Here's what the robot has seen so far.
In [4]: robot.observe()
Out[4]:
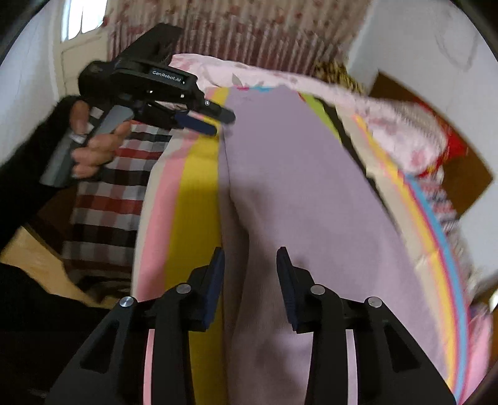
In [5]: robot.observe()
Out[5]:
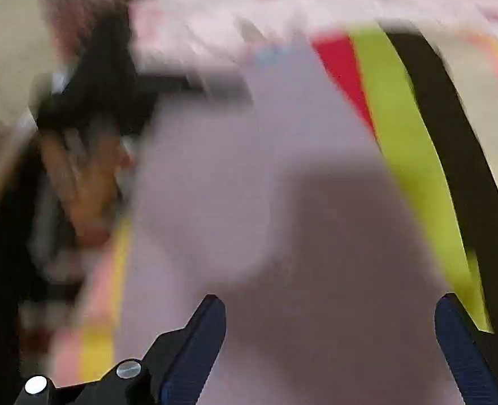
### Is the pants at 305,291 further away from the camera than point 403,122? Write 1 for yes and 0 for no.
0

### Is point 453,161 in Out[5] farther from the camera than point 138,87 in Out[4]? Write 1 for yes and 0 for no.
1

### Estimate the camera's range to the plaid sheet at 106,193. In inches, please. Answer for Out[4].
14.0

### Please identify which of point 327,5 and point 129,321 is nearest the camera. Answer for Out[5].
point 129,321

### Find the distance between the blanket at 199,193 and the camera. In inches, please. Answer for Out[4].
7.9

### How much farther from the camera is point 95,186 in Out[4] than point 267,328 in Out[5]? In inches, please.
5.2

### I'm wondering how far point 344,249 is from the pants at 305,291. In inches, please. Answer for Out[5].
1.6

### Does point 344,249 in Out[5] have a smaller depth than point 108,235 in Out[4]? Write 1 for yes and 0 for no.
1

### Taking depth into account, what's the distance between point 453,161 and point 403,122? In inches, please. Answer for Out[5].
2.3

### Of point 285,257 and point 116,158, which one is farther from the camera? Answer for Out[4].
point 116,158

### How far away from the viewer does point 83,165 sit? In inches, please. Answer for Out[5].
11.1

